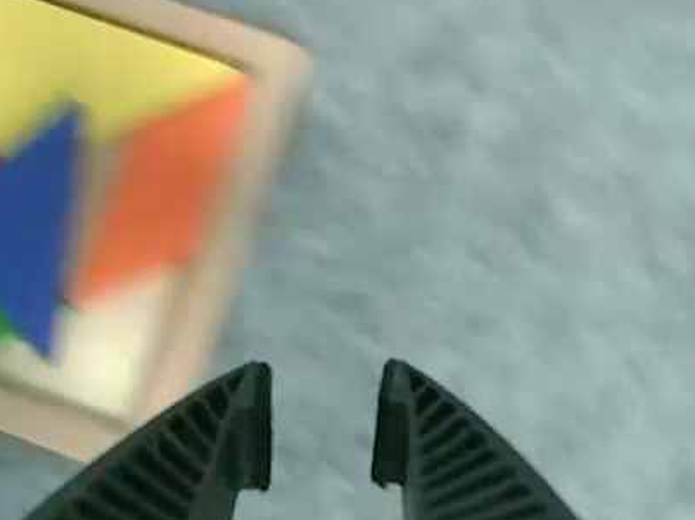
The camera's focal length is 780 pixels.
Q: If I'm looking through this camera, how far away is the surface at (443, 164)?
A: Looks like 21.2 cm.
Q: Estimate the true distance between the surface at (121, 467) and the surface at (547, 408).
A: About 13.5 cm.
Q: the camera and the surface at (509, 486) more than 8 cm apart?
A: yes
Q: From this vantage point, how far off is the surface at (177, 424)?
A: Roughly 11.0 cm from the viewpoint.
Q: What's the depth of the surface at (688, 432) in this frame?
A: The camera is 20.7 cm from the surface at (688, 432).
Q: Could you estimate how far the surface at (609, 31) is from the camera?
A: Estimated at 21.6 cm.
